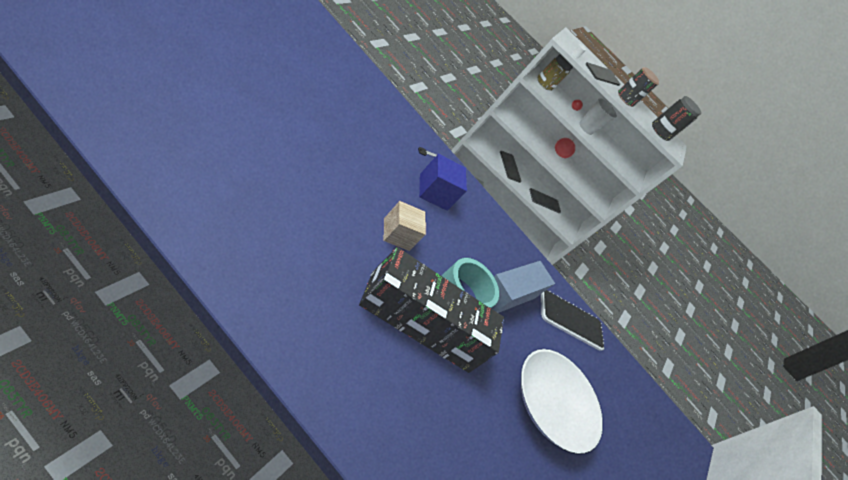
3D dist the phone at (x=572, y=320) to the box at (x=433, y=311)	40 cm
closer: the bowl at (x=561, y=401) or the box at (x=433, y=311)	the box
the block at (x=404, y=226) distance from lens	94 cm
the phone at (x=572, y=320) z-depth	112 cm
estimated depth of the surface at (x=531, y=71)	205 cm
the surface at (x=759, y=226) observed depth	367 cm
distance the bowl at (x=561, y=401) to the block at (x=404, y=226)	39 cm
